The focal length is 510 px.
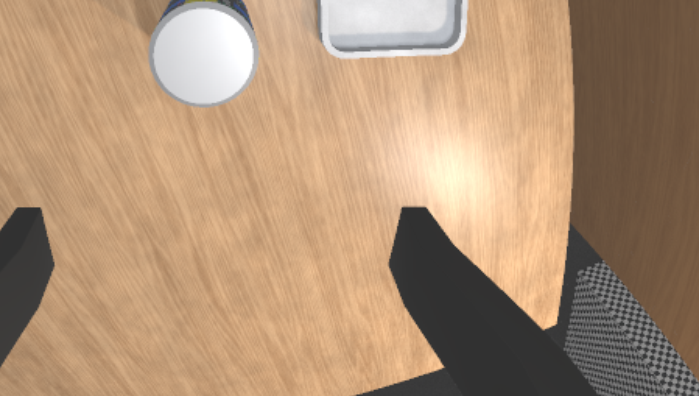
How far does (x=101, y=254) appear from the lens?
0.496m

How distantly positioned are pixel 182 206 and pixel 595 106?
2.061 feet

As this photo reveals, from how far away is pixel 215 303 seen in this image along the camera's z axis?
1.849 feet

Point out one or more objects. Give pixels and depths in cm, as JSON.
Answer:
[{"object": "can", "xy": [204, 45], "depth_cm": 30.6}]

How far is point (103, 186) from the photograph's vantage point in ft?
1.492

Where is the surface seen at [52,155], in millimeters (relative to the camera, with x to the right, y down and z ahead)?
(-283, -40, 424)

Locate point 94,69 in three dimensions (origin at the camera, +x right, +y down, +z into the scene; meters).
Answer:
(-0.222, -0.114, 0.394)

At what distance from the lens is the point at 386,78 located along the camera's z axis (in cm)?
46.7

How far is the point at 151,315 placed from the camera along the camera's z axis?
1.820ft

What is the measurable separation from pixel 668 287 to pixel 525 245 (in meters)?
0.265

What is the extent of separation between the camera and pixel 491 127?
1.716ft

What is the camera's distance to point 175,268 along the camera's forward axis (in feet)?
1.725

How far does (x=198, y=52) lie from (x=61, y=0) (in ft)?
0.549

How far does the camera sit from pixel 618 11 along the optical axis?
591mm
